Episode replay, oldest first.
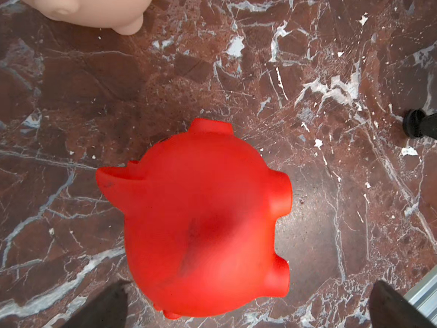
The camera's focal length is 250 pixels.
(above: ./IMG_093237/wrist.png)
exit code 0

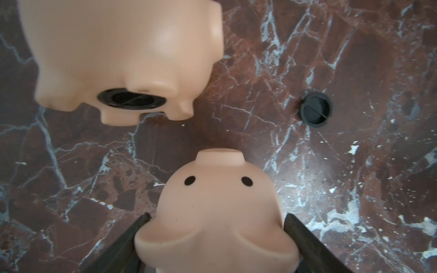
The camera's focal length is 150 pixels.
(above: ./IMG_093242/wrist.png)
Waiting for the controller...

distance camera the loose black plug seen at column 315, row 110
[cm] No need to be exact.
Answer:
I'd say 17 centimetres.
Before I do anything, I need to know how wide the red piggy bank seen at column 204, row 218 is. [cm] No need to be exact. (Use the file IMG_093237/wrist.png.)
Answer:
10 centimetres or so.
